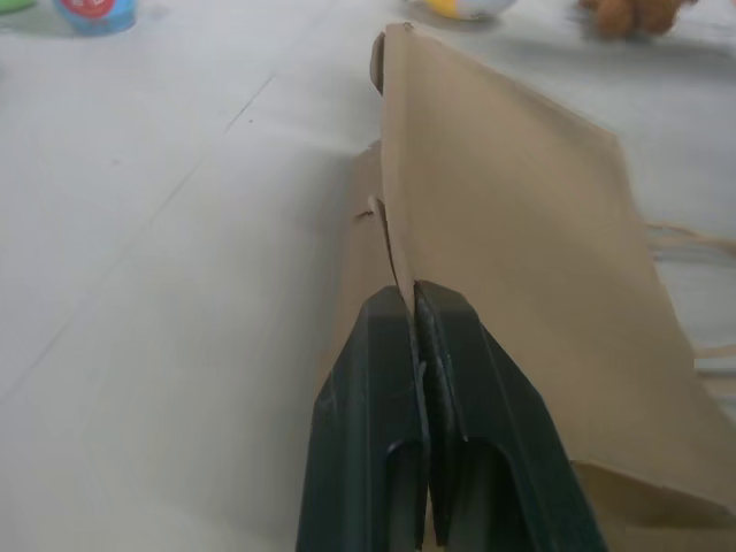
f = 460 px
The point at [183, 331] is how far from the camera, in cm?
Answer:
It's about 19.1cm away.
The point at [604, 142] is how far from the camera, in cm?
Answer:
It's about 27.8cm away.
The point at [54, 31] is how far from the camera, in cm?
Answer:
It's about 37.3cm away.
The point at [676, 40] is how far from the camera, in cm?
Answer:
It's about 38.5cm away.
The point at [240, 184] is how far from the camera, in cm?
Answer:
It's about 25.2cm away.
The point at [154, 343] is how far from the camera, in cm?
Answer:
It's about 18.7cm away.
